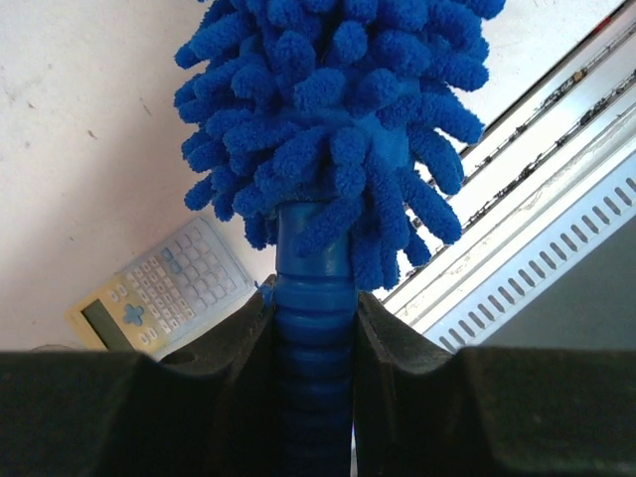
does the surface at (2,209) sit further than 0.2 metres away from the lens
Write 1 for yes and 0 for no.

1

Let me know the depth of the surface at (320,287). Reply in plain English.

About 0.108 metres.

camera to the surface at (261,168) distance pls
Reply in plain English.

Close to 0.097 metres.

